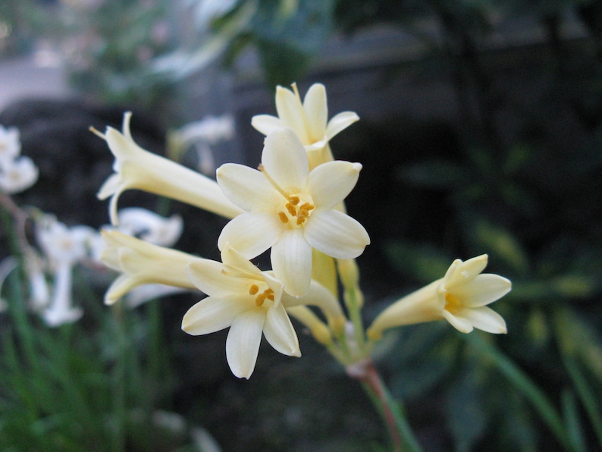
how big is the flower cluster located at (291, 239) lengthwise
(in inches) ~3.6 inches
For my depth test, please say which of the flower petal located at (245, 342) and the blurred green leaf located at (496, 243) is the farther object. The blurred green leaf
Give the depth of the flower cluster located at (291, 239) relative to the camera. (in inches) ~5.1 inches
